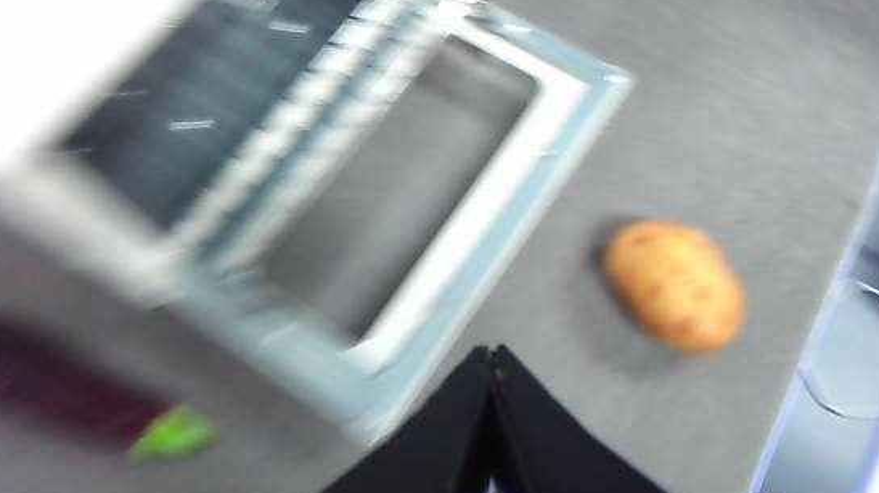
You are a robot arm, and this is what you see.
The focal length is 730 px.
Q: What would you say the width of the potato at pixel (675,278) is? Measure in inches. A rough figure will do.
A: Roughly 3 inches.
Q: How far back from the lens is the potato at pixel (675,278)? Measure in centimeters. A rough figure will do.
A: Roughly 43 centimeters.
